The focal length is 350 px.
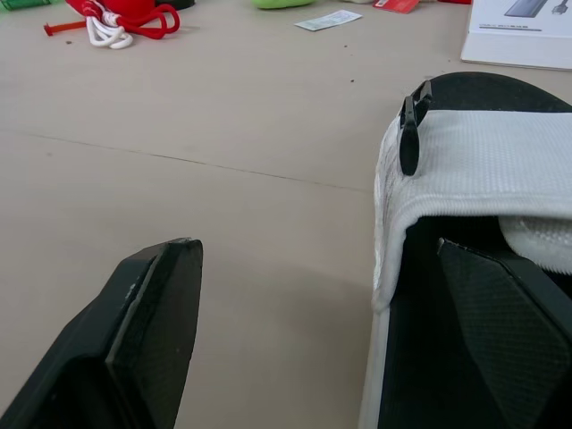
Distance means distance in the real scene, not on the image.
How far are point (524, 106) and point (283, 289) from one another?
0.136m

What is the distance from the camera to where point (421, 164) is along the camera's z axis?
0.109m

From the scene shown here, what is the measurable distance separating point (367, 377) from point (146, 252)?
3.02 inches

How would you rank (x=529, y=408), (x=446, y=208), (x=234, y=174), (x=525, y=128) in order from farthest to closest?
1. (x=234, y=174)
2. (x=525, y=128)
3. (x=446, y=208)
4. (x=529, y=408)

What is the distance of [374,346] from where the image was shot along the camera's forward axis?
113mm

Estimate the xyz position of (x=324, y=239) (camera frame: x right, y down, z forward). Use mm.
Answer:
(16, 10, 154)

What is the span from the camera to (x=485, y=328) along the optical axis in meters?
0.077

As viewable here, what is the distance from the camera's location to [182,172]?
0.198m

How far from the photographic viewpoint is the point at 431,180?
3.97 inches

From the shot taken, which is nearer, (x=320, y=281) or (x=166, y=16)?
(x=320, y=281)

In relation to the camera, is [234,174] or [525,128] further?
[234,174]

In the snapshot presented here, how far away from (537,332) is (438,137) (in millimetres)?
79

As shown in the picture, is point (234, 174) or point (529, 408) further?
point (234, 174)

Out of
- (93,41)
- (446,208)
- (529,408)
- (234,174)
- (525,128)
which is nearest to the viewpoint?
(529,408)

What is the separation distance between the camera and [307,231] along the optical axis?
157 mm

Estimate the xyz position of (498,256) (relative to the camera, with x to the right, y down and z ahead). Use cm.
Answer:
(4.6, 0.9, 7.6)

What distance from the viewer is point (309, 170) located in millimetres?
189

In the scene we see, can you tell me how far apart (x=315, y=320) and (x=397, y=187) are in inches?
2.16

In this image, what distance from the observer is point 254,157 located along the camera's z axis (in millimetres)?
202

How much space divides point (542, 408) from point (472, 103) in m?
0.138

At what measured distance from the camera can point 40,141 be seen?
23.4 cm

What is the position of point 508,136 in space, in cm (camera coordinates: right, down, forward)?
(7.8, -2.8, 12.2)

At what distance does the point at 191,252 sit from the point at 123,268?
0.021 meters
